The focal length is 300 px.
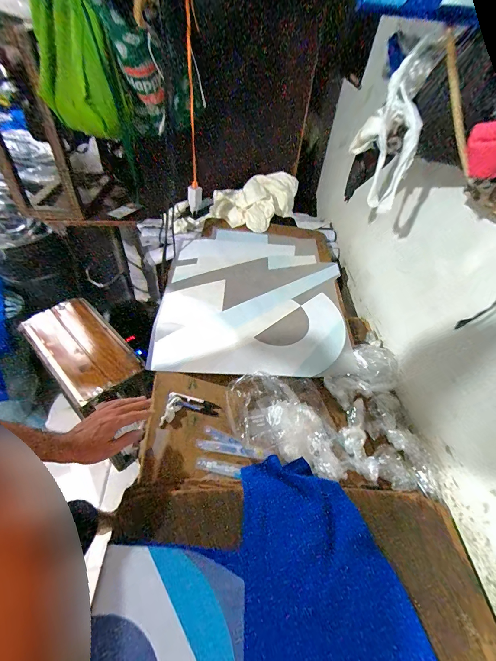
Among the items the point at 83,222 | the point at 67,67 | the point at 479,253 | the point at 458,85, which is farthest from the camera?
the point at 83,222

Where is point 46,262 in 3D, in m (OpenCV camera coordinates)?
(-0.901, -0.303, 1.345)

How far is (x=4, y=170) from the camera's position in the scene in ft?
4.82

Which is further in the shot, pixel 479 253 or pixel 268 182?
pixel 268 182

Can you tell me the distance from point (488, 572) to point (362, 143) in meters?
0.79

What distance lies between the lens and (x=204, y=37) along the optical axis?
67.6 centimetres

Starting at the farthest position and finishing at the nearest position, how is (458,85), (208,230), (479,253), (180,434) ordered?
1. (208,230)
2. (180,434)
3. (479,253)
4. (458,85)

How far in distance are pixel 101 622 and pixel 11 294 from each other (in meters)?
1.28

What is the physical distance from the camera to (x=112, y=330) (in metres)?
1.16

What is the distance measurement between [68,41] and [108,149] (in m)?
0.81

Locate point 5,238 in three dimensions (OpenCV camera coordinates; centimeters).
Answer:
(-97.3, -37.1, 120.3)

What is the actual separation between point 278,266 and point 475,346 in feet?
1.94

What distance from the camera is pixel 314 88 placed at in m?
0.94

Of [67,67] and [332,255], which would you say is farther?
[332,255]

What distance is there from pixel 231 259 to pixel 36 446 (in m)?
0.71

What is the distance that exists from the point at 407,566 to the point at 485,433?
27.0cm

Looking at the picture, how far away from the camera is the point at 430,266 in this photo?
0.67 metres

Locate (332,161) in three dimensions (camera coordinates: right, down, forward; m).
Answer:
(0.374, -0.747, 1.335)

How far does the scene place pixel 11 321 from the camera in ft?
4.11

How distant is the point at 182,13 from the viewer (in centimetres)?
64.0

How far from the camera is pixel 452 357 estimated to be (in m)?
0.60

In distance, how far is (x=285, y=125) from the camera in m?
1.01
